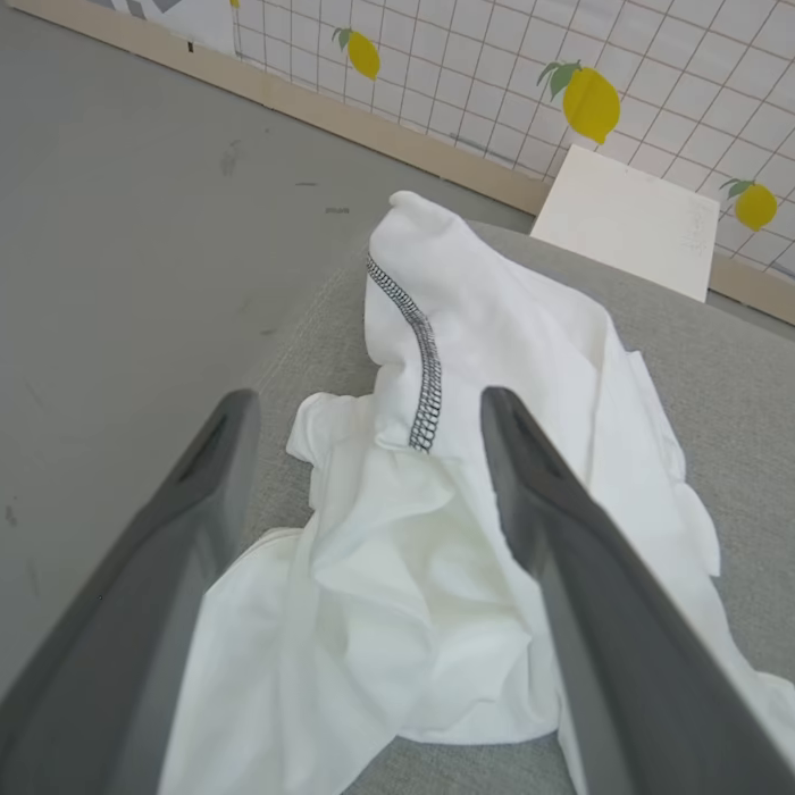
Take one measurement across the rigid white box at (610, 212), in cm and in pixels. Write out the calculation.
Real size ≈ 21.7 cm
Edges: (551, 189), (713, 252)
Size in pixels = √((713 − 551)² + (252 − 189)²) = 174 px
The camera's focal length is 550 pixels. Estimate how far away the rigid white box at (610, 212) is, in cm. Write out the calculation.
Distance from the camera = focal length × real size / size in pixels = 550 × 21.7 / 174 = 68.6 cm
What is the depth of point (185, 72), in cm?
101.0
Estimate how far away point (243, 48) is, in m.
0.906
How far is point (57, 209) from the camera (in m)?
0.833
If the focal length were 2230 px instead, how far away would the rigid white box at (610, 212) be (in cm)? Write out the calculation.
Distance from the camera = focal length × real size / size in pixels = 2230 × 21.7 / 174 = 278.1 cm
